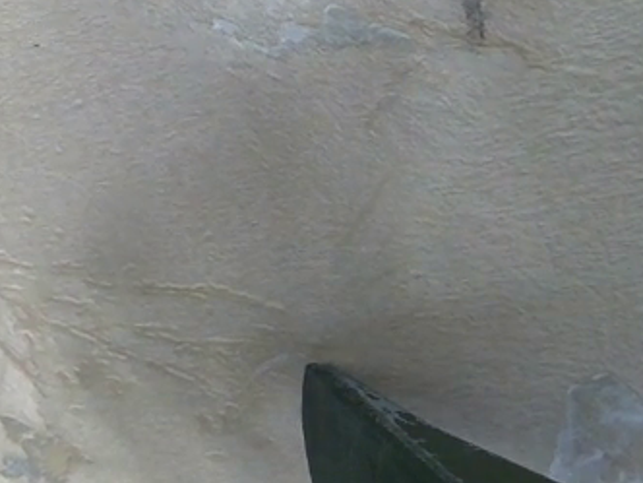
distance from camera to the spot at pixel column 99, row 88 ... 14.5 centimetres
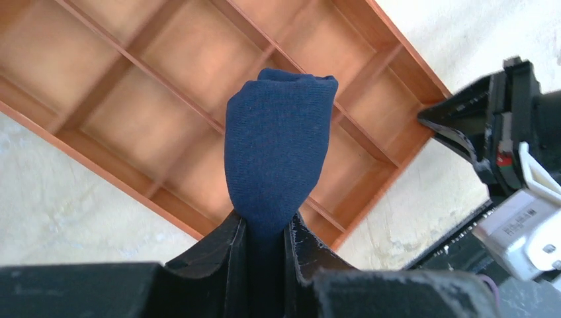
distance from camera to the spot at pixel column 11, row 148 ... 25.1 centimetres
